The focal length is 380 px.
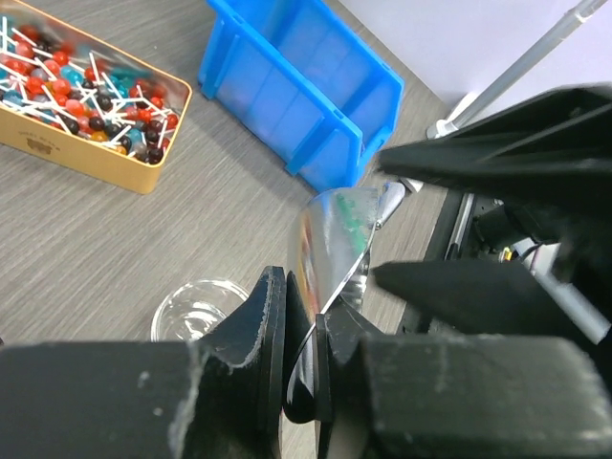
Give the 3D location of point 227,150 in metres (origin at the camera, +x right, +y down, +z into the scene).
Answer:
(-0.092, -0.093, 0.431)

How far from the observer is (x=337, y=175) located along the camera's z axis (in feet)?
1.420

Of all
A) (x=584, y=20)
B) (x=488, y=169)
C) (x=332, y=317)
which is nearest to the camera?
(x=332, y=317)

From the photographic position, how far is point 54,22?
0.344 meters

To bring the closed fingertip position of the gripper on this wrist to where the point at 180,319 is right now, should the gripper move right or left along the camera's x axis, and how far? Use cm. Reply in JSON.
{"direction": "left", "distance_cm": 10.7}

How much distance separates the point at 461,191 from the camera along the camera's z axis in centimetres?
12.7

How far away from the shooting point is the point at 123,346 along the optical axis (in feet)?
0.111

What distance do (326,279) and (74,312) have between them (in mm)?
265

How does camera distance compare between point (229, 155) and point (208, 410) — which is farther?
point (229, 155)

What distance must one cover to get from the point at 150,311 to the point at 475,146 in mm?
285

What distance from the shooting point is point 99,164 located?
325 millimetres

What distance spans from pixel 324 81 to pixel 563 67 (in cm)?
47.5

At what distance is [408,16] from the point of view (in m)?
0.713

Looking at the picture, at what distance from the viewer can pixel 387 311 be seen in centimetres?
44.9

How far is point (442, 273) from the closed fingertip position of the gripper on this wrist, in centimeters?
6.5

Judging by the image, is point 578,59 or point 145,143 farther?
point 578,59

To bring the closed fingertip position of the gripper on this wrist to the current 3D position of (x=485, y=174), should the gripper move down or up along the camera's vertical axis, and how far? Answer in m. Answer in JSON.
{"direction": "up", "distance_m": 0.036}

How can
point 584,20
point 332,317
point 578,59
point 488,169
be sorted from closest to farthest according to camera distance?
1. point 332,317
2. point 488,169
3. point 584,20
4. point 578,59

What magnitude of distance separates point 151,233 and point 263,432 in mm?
311

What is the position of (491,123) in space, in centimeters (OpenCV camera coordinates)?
(7.1, -4.1, 14.3)

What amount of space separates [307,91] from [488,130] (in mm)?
262

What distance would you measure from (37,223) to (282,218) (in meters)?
0.230

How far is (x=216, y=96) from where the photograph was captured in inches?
17.65

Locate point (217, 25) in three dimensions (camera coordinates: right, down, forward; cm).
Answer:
(-9.2, -21.1, 38.2)

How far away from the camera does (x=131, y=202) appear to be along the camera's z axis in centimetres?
35.0

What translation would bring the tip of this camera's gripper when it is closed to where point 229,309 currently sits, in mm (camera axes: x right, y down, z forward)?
(-69, 55, 204)

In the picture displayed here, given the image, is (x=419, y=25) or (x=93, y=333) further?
(x=419, y=25)
